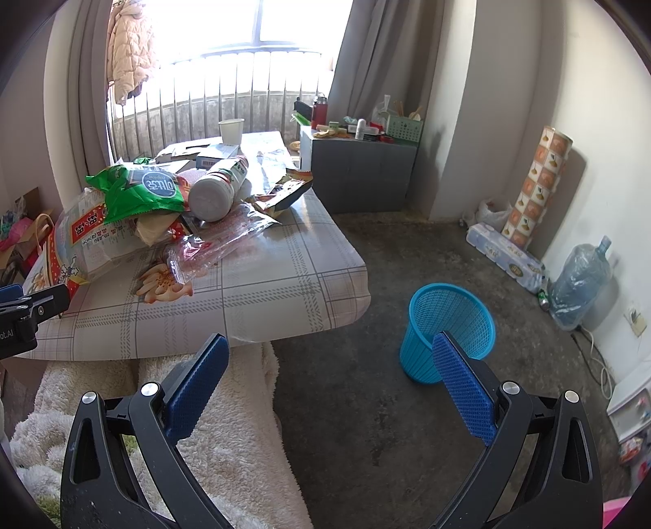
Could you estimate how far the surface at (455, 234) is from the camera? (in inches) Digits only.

50.5

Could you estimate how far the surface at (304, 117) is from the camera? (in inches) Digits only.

56.6

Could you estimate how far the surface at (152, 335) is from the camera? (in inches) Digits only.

7.7

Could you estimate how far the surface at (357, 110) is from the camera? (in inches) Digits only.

47.8

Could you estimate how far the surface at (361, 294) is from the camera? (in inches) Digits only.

10.3

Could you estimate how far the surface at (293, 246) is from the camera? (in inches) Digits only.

10.9

